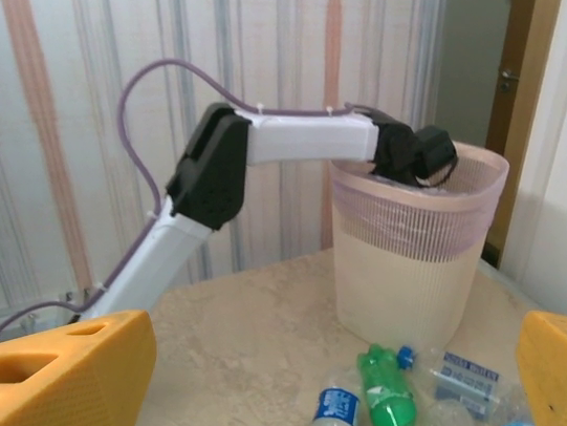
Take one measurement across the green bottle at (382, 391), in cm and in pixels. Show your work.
Real span: about 5.6 cm
Edges: (366, 396), (406, 385)
Span in pixels = sqrt((406 - 366)^2 + (396 - 385)^2) = 41 px
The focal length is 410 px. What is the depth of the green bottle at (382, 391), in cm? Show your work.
Distance from the camera = focal length * real span / span in pixels = 410 * 5.6 / 41 = 56.0 cm
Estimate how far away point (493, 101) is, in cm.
232.9
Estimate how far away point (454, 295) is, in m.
0.615
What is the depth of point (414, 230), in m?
0.552
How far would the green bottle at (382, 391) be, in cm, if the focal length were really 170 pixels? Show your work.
Distance from the camera = focal length * real span / span in pixels = 170 * 5.6 / 41 = 23.2 cm
